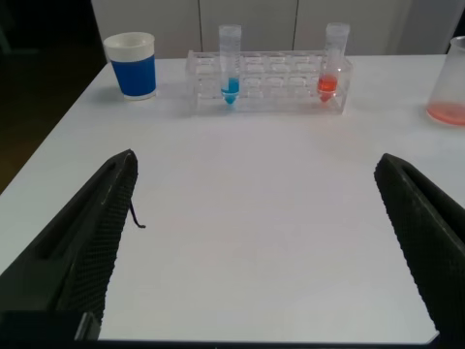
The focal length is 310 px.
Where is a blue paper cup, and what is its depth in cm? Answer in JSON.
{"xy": [130, 48], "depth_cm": 46.4}
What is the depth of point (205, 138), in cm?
43.4
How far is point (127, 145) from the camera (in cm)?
42.6
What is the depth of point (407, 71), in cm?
59.1
